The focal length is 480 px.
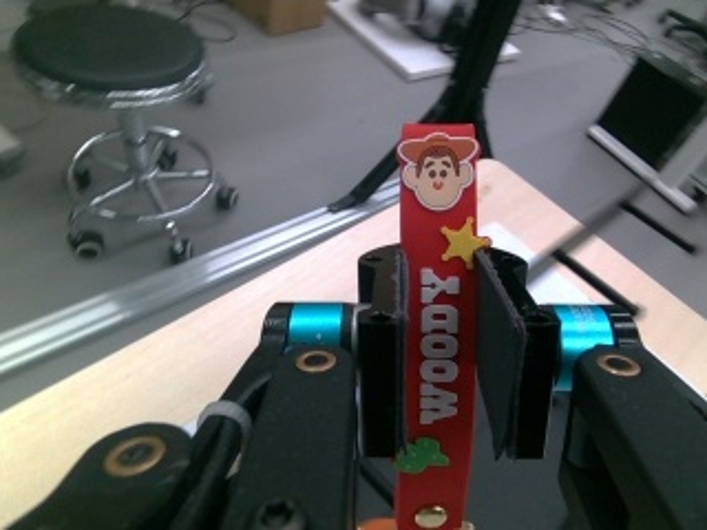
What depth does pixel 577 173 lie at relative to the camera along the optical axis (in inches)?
69.04

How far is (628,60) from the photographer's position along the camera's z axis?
254.5 cm

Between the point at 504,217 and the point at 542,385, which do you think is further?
the point at 504,217

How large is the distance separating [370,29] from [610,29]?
68.18 inches

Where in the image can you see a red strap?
(436, 321)

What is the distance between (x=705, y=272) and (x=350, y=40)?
1.618 meters

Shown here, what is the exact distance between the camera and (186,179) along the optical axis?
1297 millimetres

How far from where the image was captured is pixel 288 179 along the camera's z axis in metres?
1.415

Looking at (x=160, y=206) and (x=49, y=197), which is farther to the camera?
(x=49, y=197)

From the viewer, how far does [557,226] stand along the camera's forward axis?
0.536m

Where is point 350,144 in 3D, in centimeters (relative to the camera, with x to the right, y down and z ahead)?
(-0.8, -39.3, 157.3)

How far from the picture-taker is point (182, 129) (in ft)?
4.828

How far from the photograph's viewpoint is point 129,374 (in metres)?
0.350

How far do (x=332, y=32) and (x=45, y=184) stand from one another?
51.42 inches

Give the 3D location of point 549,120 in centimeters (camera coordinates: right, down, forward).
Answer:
(82.5, -61.1, 196.0)

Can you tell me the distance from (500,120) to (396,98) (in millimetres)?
436

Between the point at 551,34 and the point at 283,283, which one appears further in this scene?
the point at 551,34

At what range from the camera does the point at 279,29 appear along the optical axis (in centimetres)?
192.8
